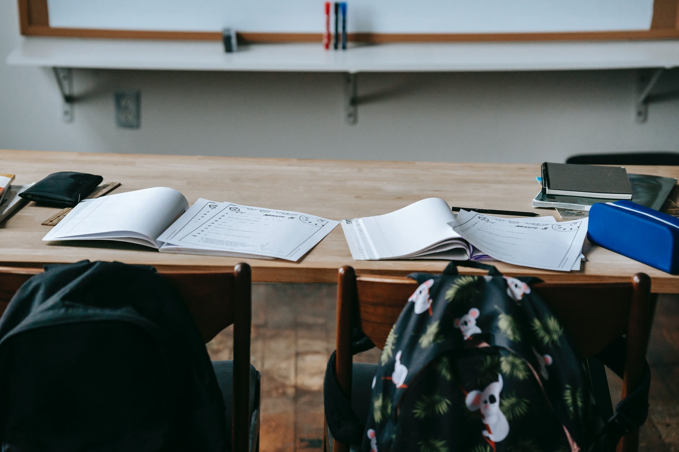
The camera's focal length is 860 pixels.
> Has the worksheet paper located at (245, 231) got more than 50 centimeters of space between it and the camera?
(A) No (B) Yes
B
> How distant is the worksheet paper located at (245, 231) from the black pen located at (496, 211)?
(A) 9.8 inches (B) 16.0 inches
B
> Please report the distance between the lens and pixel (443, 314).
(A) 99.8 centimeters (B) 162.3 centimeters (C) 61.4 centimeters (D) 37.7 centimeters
A
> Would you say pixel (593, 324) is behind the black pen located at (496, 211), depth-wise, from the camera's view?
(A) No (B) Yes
A
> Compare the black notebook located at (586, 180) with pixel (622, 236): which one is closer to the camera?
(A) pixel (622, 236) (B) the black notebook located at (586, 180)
A
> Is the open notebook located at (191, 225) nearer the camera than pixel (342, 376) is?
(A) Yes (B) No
B
